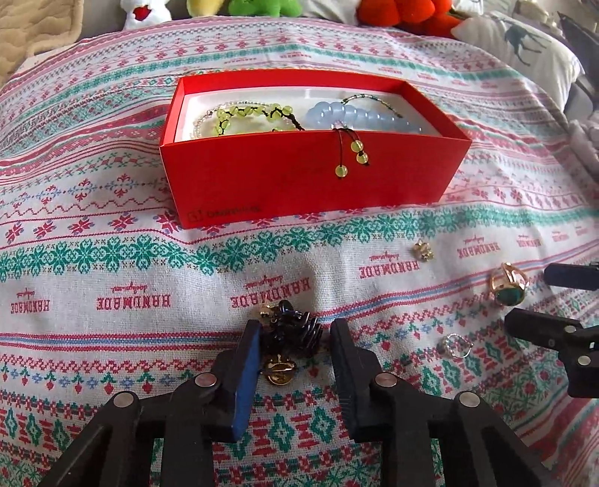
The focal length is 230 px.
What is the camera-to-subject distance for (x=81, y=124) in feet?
0.615

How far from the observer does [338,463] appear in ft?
0.284

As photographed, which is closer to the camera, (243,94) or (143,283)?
(143,283)

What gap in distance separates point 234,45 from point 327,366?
0.396m

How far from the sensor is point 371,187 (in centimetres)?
15.7

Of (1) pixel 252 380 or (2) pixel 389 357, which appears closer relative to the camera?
(1) pixel 252 380

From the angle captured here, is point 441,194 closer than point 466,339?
No

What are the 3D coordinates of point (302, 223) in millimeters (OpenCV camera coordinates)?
(1, -16, 155)

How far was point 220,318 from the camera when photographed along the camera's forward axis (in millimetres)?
121

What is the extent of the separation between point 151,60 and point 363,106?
0.311m

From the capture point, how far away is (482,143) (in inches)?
9.58

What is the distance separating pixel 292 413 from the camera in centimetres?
10.1

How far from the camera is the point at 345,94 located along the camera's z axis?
0.605ft

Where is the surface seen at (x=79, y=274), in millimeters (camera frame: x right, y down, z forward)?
(-115, 11, 110)

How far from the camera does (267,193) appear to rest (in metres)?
0.143

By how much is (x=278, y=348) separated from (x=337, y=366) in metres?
0.028

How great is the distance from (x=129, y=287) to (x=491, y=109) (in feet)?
1.714
